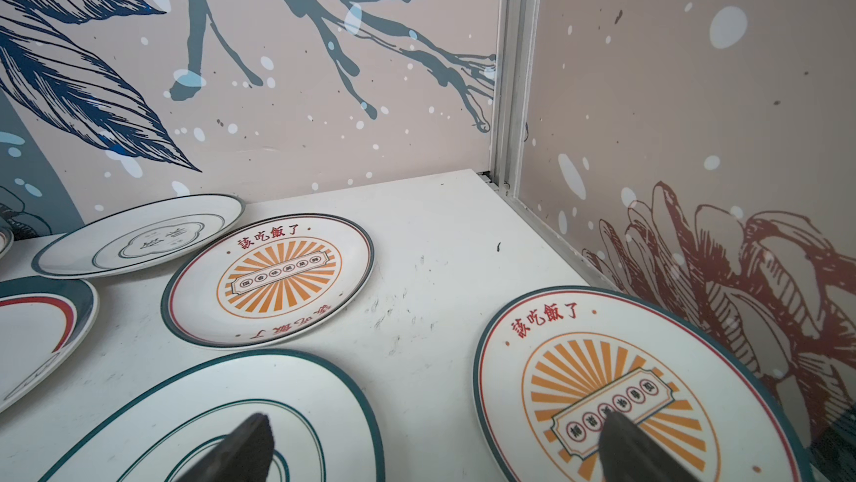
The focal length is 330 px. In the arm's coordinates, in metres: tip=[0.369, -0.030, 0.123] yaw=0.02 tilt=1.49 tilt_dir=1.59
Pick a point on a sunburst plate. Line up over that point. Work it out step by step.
Sunburst plate: at (555, 357)
Going straight down, the gripper lands: below the image
Error right in the image ≈ 0.086 m
Error up in the image ≈ 0.108 m
Image right, in the arm's axes = (cos(yaw), sin(yaw)) = (cos(0.02), sin(0.02)) = (1.000, 0.020)
Image up, in the arm's axes = (-sin(yaw), cos(yaw)) = (-0.020, 1.000)
Move = error right × image right + error up × image up = 0.086 × (1.000, 0.020) + 0.108 × (-0.020, 1.000) = (0.084, 0.110) m
New position = tip + move = (0.369, -0.030) + (0.084, 0.110) = (0.453, 0.080) m
Length of the move = √(0.084² + 0.110²) = 0.138 m
Lined up to begin with (within 0.02 m)? 0.138 ≥ 0.02, so no
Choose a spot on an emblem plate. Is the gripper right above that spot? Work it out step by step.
Emblem plate: at (119, 459)
Going straight down, the gripper lands: below the image
Error right in the image ≈ -0.184 m
Error up in the image ≈ 0.049 m
Image right, in the arm's axes = (cos(yaw), sin(yaw)) = (cos(0.02), sin(0.02)) = (1.000, 0.020)
Image up, in the arm's axes = (-sin(yaw), cos(yaw)) = (-0.020, 1.000)
Move = error right × image right + error up × image up = -0.184 × (1.000, 0.020) + 0.049 × (-0.020, 1.000) = (-0.185, 0.045) m
New position = tip + move = (0.369, -0.030) + (-0.185, 0.045) = (0.184, 0.015) m
Length of the move = √((-0.185)² + 0.045²) = 0.190 m
Lined up (within 0.02 m)? 0.190 ≥ 0.02, so no
